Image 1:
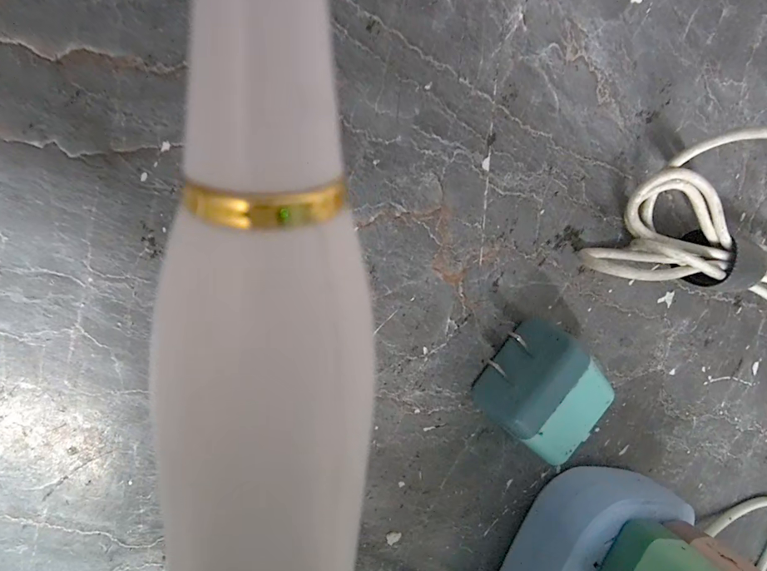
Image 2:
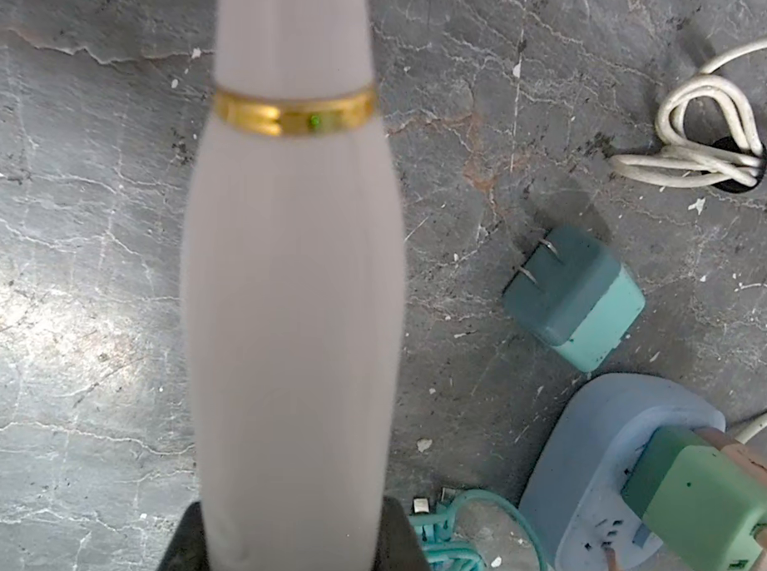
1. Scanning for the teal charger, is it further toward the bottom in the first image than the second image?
yes
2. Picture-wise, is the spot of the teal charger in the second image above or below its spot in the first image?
above
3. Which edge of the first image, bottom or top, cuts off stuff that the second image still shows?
bottom
